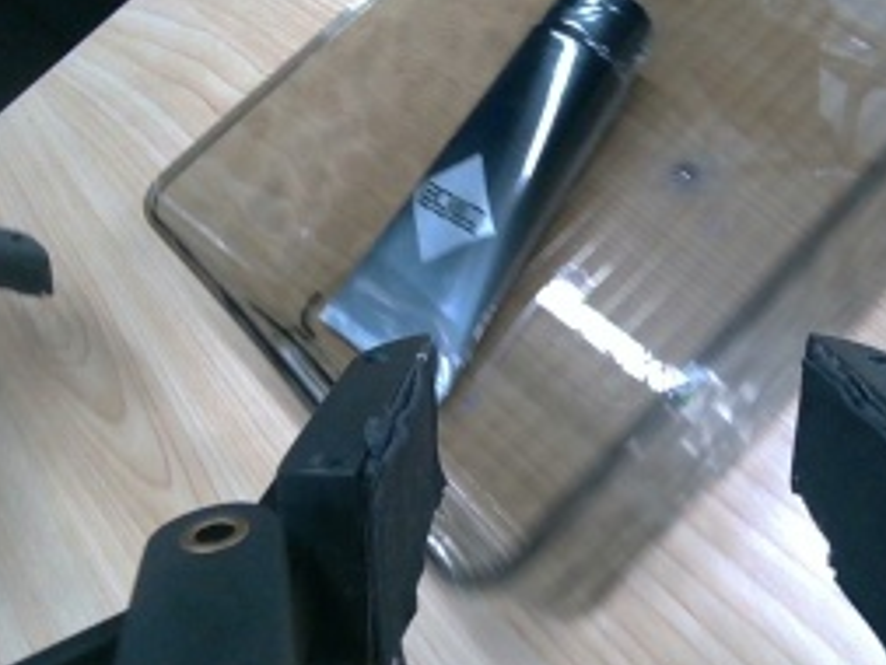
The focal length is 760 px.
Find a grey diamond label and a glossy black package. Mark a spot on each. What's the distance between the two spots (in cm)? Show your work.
Grey diamond label: pixel (453, 208), depth ≈ 24.6 cm
Glossy black package: pixel (425, 285), depth ≈ 24.7 cm
Difference in the image plane ≈ 2.6 cm
Depth difference = 24.7 − 24.6 = 0.1 cm
Straight-line distance = √(difference in the image plane² + depth difference²) = √(2.6² + 0.1²) = 2.6 cm
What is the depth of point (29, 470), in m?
0.29
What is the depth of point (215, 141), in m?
0.22
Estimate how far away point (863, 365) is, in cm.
9.1
